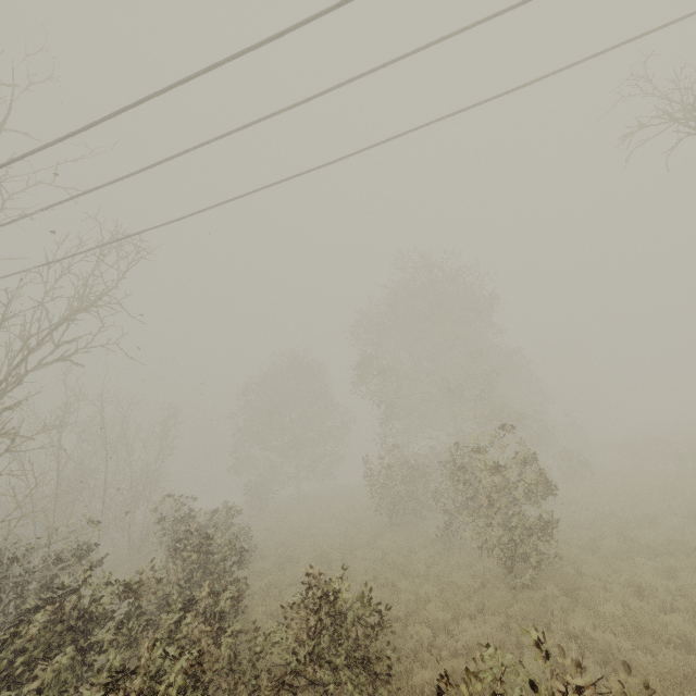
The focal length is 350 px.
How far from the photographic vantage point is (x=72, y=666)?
19.9ft

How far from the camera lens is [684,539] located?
35.6ft

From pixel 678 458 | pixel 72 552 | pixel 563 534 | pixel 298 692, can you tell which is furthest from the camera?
pixel 678 458

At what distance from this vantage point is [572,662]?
2.99m

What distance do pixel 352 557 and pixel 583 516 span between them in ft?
33.5

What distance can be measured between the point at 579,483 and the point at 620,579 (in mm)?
14657

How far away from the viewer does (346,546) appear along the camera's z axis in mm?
15109

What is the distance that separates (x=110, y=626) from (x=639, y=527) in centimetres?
1587

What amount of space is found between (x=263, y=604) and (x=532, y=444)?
2216 centimetres

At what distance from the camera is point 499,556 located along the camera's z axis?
916cm

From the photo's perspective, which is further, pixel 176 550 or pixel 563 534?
pixel 563 534

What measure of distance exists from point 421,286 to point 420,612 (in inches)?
792

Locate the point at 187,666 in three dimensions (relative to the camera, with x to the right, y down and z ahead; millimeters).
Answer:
(-2231, 4424, 4840)

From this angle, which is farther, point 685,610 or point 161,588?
point 161,588

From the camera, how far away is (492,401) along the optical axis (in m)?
21.6

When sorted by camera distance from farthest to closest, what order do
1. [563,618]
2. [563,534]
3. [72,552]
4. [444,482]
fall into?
[444,482]
[563,534]
[72,552]
[563,618]

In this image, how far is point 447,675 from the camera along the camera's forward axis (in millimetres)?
3373

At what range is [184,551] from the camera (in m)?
9.04

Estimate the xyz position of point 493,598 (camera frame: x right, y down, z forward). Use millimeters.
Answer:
(3621, 6252, 8680)

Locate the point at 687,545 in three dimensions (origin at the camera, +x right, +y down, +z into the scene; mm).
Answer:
(9636, 5597, 9867)

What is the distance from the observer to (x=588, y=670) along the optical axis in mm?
5980

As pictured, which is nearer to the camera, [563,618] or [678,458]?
[563,618]
